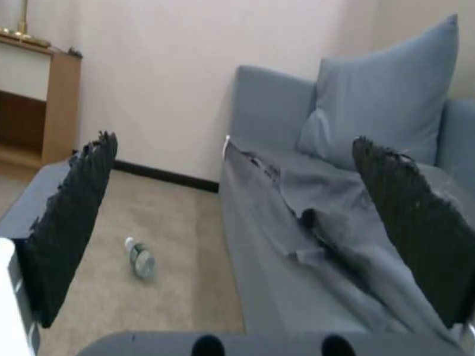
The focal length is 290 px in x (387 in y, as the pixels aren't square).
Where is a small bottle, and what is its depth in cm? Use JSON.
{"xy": [140, 256], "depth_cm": 83.9}
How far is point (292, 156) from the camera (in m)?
1.26
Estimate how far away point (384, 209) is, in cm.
10.3
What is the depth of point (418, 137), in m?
1.00
